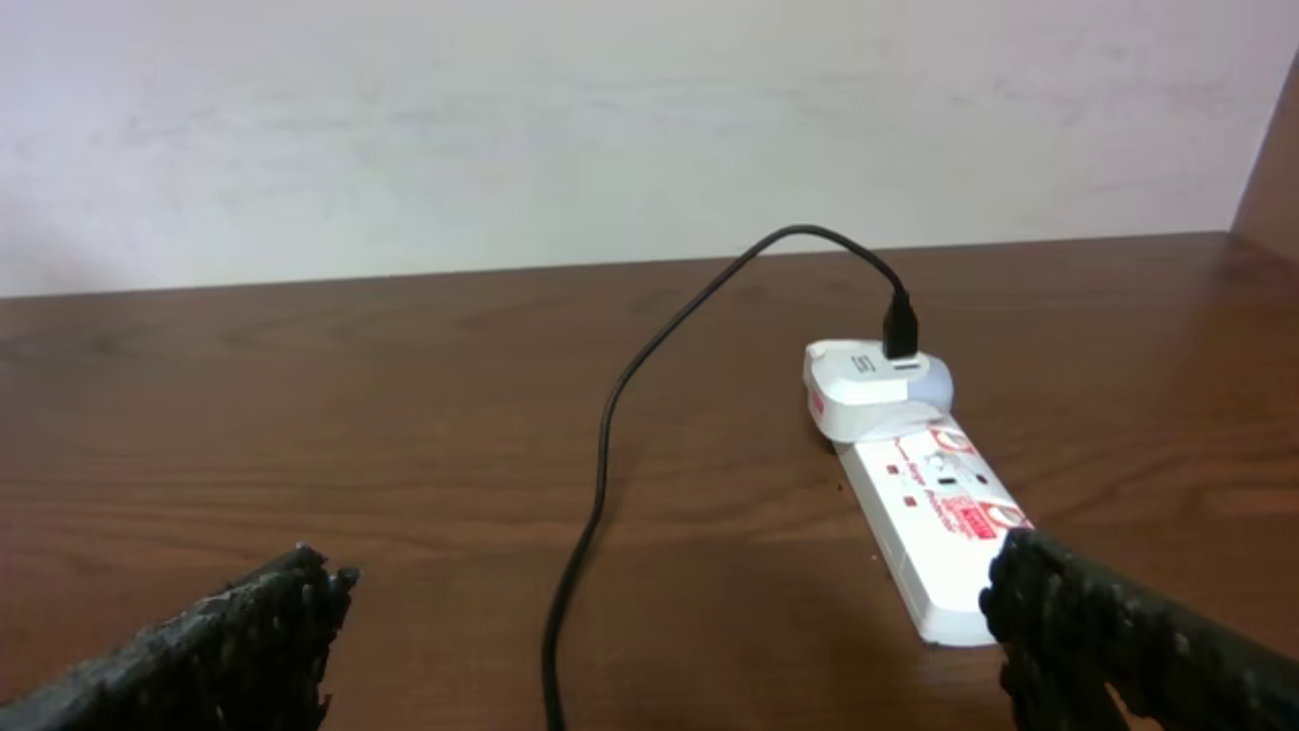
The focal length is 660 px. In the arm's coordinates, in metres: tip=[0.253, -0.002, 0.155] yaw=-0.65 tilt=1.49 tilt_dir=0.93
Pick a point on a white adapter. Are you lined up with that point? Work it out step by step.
White adapter: pixel (940, 508)
Going straight down, the gripper lands: below the picture
Gap right in the picture ~ 0.124 m
Gap up in the picture ~ 0.159 m
Picture right, in the arm's axes = (cos(yaw), sin(yaw)) = (cos(-0.65), sin(-0.65)) = (0.796, -0.605)
Picture up, in the arm's axes = (-sin(yaw), cos(yaw)) = (0.605, 0.796)
Move = gap right * picture right + gap up * picture up = 0.124 * (0.796, -0.605) + 0.159 * (0.605, 0.796) = (0.195, 0.052) m
Target = tip + move = (0.253, -0.002) + (0.195, 0.052) = (0.448, 0.050) m
Distance to move = sqrt(0.195**2 + 0.052**2) = 0.202 m
Lined up (within 0.02 m)? 0.202 >= 0.02, so no
